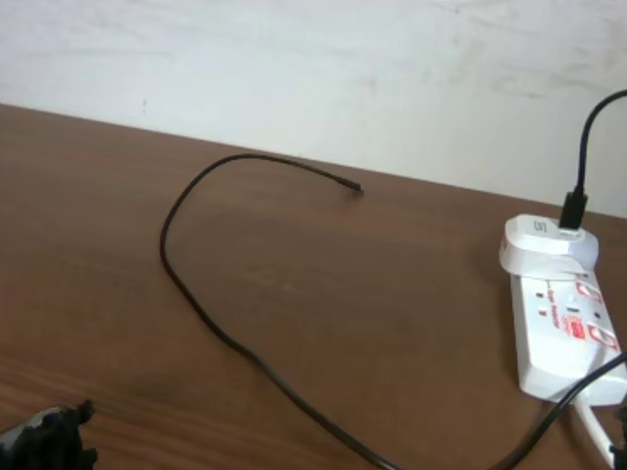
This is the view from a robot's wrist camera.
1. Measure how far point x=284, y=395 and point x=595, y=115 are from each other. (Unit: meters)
0.420 m
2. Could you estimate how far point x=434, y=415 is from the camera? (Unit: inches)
12.5 in
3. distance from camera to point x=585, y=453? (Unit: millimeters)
298 mm
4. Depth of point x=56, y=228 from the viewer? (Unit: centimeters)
46.8 cm
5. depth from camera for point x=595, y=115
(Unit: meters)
0.527 m
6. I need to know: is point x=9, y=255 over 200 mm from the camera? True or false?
True
